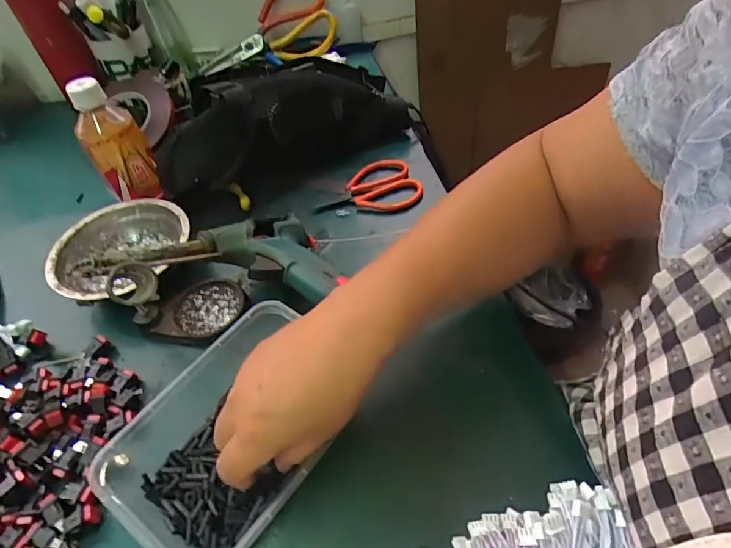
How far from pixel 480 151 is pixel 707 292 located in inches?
30.11

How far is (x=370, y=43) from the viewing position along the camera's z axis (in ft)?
2.161

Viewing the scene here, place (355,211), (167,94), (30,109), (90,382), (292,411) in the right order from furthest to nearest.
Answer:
(30,109)
(167,94)
(355,211)
(90,382)
(292,411)

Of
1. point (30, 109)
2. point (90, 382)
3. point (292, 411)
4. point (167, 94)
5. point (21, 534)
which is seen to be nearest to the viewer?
point (292, 411)

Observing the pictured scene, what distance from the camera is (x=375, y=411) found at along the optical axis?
0.327 metres

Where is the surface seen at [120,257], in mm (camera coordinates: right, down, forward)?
(-184, -13, 344)

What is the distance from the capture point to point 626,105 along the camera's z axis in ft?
0.787

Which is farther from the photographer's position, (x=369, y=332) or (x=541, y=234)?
(x=541, y=234)

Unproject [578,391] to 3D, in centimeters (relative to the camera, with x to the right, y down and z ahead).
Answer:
(14.5, 8.0, 31.3)

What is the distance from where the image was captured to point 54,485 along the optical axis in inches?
12.42

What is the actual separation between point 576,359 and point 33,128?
1.160 metres

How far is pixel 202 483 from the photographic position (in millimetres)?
298

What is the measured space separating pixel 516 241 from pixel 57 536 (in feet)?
1.163

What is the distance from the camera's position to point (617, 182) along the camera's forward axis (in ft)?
1.008

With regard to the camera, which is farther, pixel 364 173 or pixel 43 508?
pixel 364 173

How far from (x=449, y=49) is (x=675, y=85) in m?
0.591

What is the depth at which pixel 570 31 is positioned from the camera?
69.0cm

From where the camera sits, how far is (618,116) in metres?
0.245

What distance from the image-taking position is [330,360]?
0.254 m

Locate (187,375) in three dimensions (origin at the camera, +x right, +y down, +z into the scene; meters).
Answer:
(-0.124, 0.071, 0.320)

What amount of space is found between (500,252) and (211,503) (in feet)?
0.819

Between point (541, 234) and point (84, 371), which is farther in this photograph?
point (84, 371)
